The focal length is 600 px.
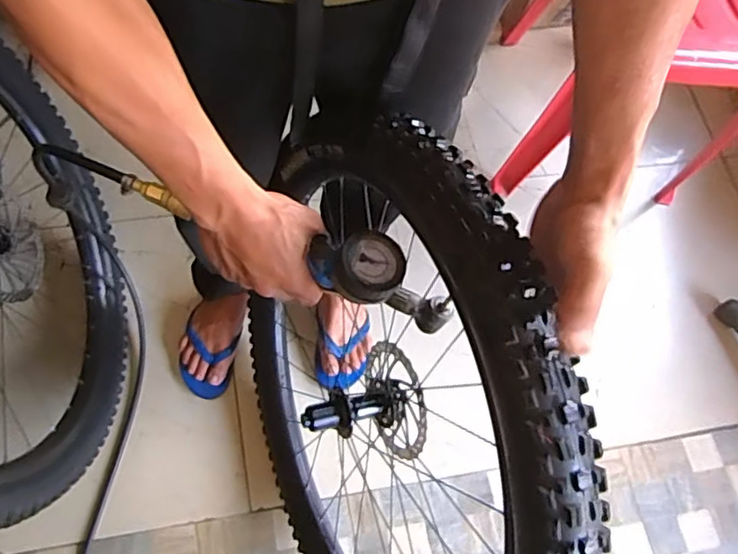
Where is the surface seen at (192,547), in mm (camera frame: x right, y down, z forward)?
(-304, 461, 995)

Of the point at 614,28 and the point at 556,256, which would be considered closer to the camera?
the point at 614,28

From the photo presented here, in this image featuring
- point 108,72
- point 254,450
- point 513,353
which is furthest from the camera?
point 254,450

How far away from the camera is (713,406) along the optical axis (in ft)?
4.097

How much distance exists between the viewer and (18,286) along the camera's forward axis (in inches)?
31.17

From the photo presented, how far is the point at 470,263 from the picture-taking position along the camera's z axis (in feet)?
1.600

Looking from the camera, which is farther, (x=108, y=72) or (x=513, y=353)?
(x=513, y=353)

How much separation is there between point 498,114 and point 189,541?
3.790 ft

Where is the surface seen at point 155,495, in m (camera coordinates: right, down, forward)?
(-0.377, 0.381, 1.013)

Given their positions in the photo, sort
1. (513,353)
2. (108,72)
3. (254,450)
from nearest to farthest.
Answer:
(108,72) → (513,353) → (254,450)

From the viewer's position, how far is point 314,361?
1147 mm

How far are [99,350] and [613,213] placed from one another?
87.6 cm

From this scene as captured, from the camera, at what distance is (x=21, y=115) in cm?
94.5

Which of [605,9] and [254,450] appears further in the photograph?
[254,450]

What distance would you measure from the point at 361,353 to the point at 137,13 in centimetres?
81.8

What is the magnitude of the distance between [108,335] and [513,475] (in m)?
0.824

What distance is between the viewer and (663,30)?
40.4 centimetres

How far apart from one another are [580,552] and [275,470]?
702 mm

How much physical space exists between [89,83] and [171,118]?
59 millimetres

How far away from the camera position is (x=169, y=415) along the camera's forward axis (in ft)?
3.511

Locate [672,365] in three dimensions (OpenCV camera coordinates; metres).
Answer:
(0.625, 0.187, 1.331)

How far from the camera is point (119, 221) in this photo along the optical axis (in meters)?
1.146

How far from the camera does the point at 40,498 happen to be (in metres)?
0.753
